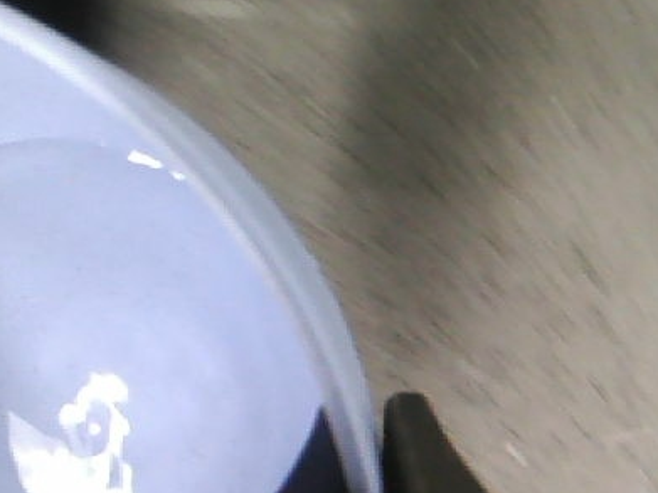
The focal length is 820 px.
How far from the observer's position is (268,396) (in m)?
0.138

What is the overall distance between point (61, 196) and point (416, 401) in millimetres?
69

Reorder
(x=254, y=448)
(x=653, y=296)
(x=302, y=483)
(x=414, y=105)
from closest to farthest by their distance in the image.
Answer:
(x=302, y=483), (x=254, y=448), (x=653, y=296), (x=414, y=105)

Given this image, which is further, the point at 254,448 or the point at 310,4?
the point at 310,4

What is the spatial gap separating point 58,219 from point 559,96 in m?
0.151

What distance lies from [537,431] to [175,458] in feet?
0.398

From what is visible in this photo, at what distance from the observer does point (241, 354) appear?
0.139 metres

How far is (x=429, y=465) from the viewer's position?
0.092 m

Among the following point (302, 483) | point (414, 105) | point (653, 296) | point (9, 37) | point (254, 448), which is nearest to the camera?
point (302, 483)

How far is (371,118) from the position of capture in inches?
9.80

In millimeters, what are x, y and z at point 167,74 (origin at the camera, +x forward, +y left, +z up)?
(269, 52, 55)

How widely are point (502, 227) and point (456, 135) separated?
31 mm

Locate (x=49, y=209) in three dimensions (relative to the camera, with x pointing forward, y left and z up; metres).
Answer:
(0.142, 0.047, 0.006)

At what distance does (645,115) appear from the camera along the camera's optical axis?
0.229m

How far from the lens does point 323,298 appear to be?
125 mm

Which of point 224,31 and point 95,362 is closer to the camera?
point 95,362

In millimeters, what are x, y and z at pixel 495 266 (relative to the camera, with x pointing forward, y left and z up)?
(235, -48, -6)

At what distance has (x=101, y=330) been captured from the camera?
0.145m

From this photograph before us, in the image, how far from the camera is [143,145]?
13.2cm

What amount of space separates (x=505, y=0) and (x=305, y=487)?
189 millimetres

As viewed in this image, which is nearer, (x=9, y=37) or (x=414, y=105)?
(x=9, y=37)

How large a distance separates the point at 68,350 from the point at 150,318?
0.016 m

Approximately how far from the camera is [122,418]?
0.147 m
